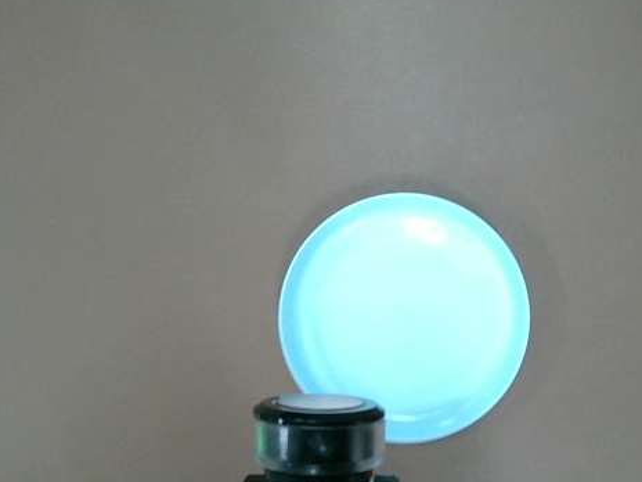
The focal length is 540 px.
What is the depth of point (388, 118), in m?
0.402
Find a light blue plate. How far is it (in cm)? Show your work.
Location: (406, 305)
Edge pixels: (300, 250), (515, 376)
Apparent size = √((515 − 300)² + (376 − 250)²) = 249 px
Actual size ≈ 18.5 cm
Depth = focal length × actual size ÷ apparent size = 540 × 18.5 ÷ 249 = 40.1 cm
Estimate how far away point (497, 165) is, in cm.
39.8
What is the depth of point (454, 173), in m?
0.401
